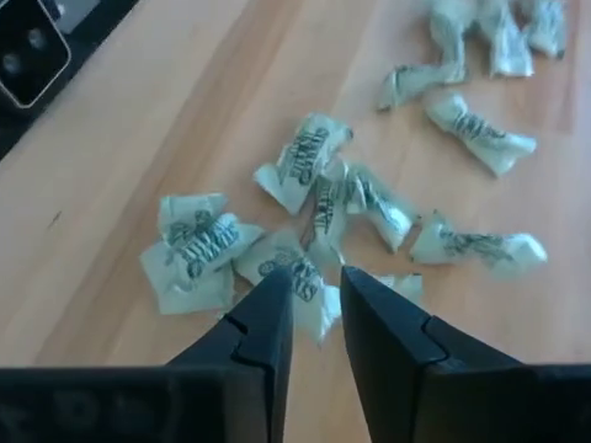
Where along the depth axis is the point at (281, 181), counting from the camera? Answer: roughly 19.3 centimetres
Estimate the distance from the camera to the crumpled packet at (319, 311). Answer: roughly 15.4 centimetres
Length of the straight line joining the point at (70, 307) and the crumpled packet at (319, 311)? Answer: roughly 10.2 centimetres
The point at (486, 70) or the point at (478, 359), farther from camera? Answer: the point at (486, 70)
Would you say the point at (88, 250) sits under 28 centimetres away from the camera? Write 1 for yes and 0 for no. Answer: 1
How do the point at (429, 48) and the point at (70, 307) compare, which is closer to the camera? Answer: the point at (70, 307)
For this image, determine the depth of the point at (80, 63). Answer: roughly 21.8 centimetres
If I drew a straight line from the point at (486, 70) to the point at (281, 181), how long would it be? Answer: roughly 15.4 centimetres
